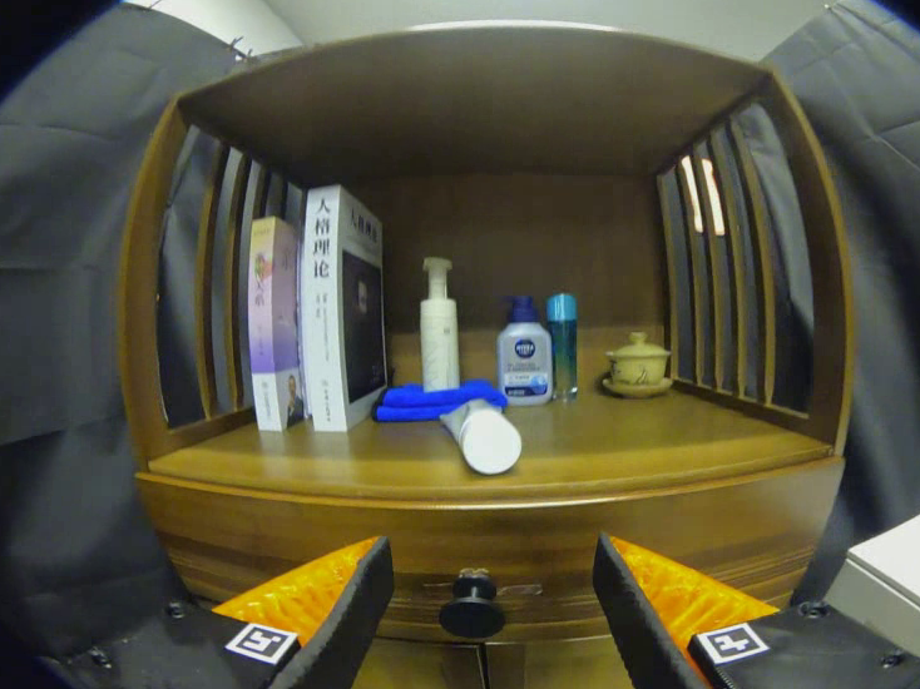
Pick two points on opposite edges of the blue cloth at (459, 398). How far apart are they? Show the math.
Physical size: about 13.0 cm
Opposite edges: (379, 405), (504, 395)
Size in pixels = sqrt((504 - 379)^2 + (405 - 395)^2) = 125 px
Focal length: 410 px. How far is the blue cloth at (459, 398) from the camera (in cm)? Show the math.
Distance = focal length * physical size / size in pixels = 410 * 13.0 / 125 = 42.6 cm
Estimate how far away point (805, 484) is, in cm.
22.5
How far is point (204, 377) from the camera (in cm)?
32.4
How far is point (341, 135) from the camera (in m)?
0.374
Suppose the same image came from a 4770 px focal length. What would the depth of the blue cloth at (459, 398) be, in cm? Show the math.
Distance = focal length * physical size / size in pixels = 4770 * 13.0 / 125 = 496.1 cm
